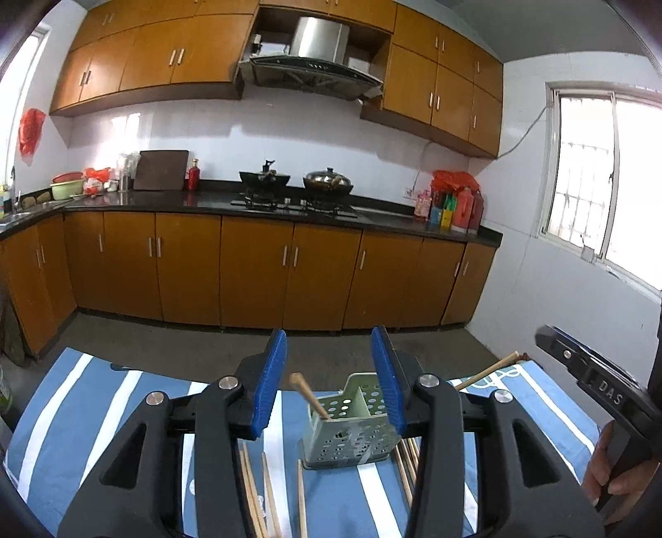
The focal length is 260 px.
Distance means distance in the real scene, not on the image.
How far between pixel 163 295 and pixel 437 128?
2.059 m

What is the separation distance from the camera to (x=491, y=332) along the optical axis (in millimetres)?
1701

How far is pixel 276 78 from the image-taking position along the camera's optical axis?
4.169 feet

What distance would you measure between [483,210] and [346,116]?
1.355 metres

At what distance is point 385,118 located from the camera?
1565 millimetres

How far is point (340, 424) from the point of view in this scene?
225mm

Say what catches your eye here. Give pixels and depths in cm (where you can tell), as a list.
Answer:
- blue-and-white striped cloth [104, 406]
- perforated green utensil holder [348, 435]: 24.2 cm

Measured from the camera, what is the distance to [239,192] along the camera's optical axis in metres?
1.656

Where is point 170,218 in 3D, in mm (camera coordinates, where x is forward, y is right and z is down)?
(1110, -817, -258)

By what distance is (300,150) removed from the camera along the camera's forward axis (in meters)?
1.666

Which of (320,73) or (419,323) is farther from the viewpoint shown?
(419,323)

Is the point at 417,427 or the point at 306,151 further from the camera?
the point at 306,151

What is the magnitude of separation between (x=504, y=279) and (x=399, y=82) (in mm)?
1600

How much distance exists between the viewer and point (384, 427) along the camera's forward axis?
24.8 centimetres

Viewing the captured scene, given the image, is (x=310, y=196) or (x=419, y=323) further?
(x=419, y=323)

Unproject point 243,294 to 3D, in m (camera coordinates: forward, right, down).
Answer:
(1.371, -0.485, 0.142)

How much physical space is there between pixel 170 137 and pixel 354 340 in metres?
1.936

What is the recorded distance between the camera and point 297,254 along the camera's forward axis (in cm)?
135.9
